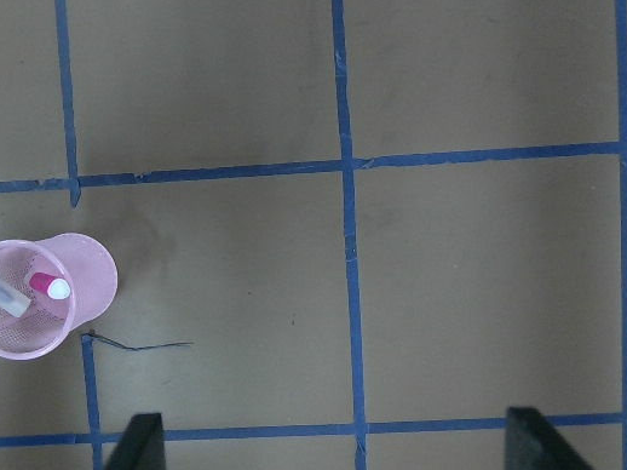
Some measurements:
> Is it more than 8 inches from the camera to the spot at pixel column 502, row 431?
Yes
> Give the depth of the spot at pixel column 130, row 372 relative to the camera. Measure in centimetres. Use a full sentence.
Seen from the camera, the spot at pixel column 130, row 372 lies at a depth of 51.3 centimetres.
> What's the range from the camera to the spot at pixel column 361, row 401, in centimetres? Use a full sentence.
The distance from the camera to the spot at pixel column 361, row 401 is 51.3 centimetres.
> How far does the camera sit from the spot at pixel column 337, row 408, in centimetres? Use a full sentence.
Along the camera's viewing axis, the spot at pixel column 337, row 408 is 51.4 centimetres out.
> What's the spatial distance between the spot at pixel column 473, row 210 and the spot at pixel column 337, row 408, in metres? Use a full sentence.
The distance separating the spot at pixel column 473, row 210 and the spot at pixel column 337, row 408 is roughly 0.216 metres.
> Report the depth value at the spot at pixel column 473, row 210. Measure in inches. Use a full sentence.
The spot at pixel column 473, row 210 is at a depth of 19.4 inches.
